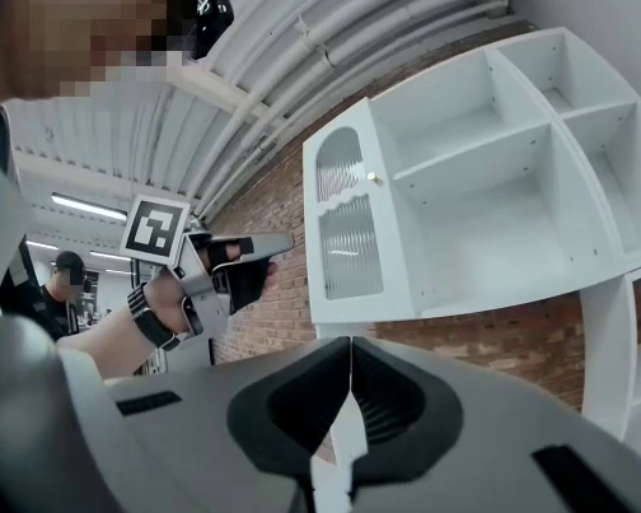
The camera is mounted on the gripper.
**Question:** Can you tell how far the spot at (413, 102) is from the camera (cm)?
**Answer:** It's roughly 46.6 centimeters from the lens.

**Question:** checking depth order, the door near (351, 223) or the spot at (302, 92) nearer the camera?
**Answer:** Closer: the door near (351, 223)

**Question:** What's the straight distance from the door near (351, 223) over to the spot at (501, 288) (cm)?
**Answer:** Estimated: 46.5 centimeters.

**Question:** How much farther than the spot at (501, 288) is the spot at (256, 159) from the camera (cm)?
**Answer:** It's 119.4 centimeters farther away.

**Question:** Which is farther from the spot the photo was taken from, the spot at (434, 295) or the spot at (260, 350)?
**Answer:** The spot at (260, 350) is deeper.

**Question:** What's the depth of the spot at (461, 336) in this frame (cm)?
**Answer:** Approximately 50.6 centimeters.

